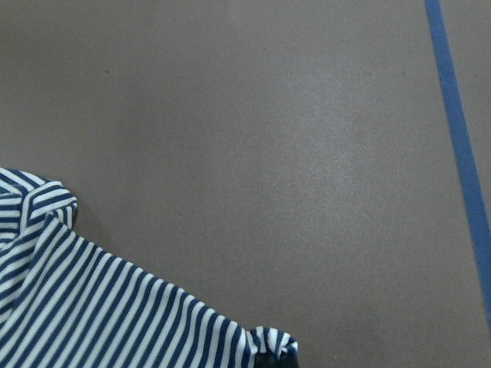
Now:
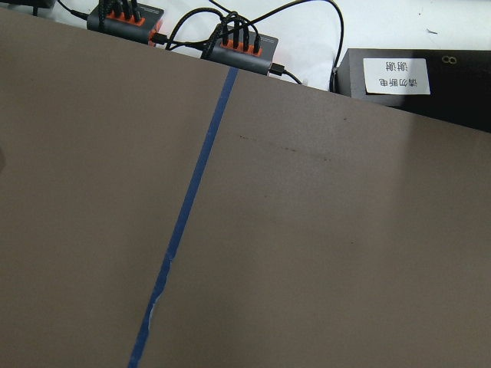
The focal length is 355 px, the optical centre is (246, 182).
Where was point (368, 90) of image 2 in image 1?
out of view
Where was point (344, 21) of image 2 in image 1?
out of view
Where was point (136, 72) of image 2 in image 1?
[275, 28]
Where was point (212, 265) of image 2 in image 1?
out of view
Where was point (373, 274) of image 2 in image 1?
out of view
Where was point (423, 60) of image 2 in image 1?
out of view
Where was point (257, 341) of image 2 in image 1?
out of view
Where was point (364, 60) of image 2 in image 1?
out of view
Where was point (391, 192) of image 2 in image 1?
out of view
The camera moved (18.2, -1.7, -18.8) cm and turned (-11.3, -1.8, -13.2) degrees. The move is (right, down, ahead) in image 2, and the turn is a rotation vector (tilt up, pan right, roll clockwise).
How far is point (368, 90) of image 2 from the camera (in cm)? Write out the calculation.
In image 1: out of view, so can't triangulate
Estimated depth ≈ 43.8 cm
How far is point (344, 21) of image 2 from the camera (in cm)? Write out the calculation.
In image 1: out of view, so can't triangulate
Estimated depth ≈ 53.8 cm
